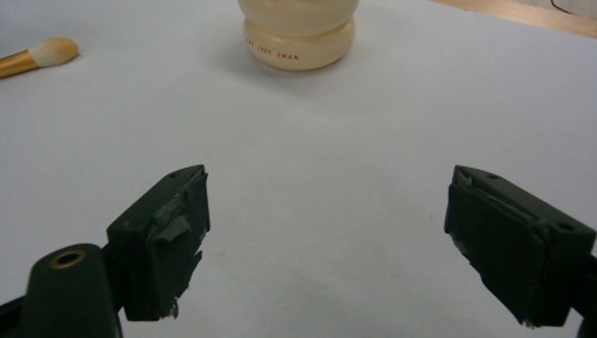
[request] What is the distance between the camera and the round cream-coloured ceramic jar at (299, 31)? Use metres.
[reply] About 0.235 metres.
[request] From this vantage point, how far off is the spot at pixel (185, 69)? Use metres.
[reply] Maybe 0.278 metres.
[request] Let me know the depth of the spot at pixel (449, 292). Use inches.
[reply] Approximately 6.2 inches.
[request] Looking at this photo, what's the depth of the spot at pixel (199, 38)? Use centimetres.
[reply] The spot at pixel (199, 38) sits about 30.8 centimetres away.
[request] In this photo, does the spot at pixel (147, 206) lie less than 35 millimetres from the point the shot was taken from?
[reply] No
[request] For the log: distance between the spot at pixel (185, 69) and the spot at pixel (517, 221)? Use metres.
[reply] Best guess: 0.278 metres.
